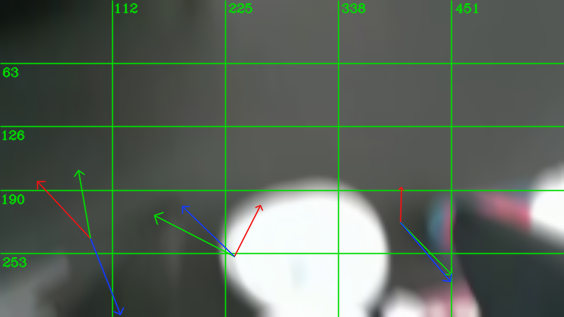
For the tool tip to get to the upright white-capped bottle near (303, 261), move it 0.5 centimetres left, 0.3 centimetres down and 1.2 centimetres back.
